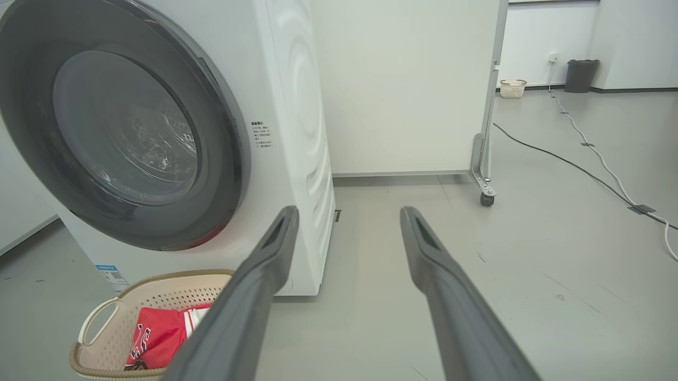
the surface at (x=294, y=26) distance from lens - 486 millimetres.
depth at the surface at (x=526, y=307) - 538 millimetres.
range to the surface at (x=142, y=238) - 545 millimetres.
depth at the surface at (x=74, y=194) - 514 millimetres.
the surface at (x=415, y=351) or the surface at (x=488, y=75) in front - The surface at (x=415, y=351).
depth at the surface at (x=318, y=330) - 560 millimetres.
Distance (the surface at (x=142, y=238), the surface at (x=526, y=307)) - 827 millimetres.
